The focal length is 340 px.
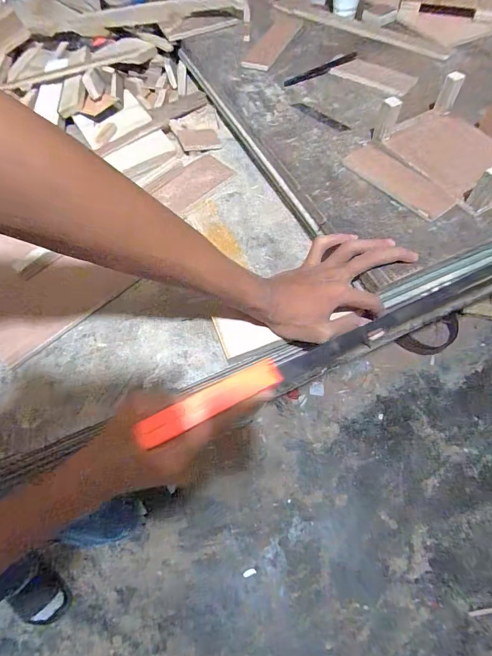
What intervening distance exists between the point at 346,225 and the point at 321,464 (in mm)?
870

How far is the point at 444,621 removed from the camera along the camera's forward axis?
2.879ft

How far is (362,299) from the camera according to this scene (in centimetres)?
36.0

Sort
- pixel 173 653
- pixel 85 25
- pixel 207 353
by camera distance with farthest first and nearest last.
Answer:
pixel 173 653 → pixel 85 25 → pixel 207 353

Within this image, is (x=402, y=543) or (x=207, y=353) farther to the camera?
(x=402, y=543)

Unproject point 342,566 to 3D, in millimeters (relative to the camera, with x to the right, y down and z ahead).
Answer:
(268, 664, 946)

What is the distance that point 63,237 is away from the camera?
21.4cm

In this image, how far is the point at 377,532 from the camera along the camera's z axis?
98.5 centimetres

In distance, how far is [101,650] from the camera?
0.876m

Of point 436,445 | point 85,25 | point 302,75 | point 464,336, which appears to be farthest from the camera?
point 464,336

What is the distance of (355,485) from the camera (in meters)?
1.048

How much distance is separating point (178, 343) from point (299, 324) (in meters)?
0.146

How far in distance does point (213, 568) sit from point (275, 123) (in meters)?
1.089

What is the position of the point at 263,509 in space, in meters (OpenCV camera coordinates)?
(0.052, 0.542, 1.013)

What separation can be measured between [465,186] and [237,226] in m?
0.289

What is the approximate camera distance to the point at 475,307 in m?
1.259

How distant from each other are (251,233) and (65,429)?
334mm

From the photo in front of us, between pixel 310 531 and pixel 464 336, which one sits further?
pixel 464 336

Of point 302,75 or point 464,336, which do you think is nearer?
point 302,75

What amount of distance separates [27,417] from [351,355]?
56.6 cm

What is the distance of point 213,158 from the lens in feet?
1.800

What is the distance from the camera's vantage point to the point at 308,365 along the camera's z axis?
0.685 meters

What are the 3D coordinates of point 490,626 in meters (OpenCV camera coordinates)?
(0.624, 0.763, 0.869)
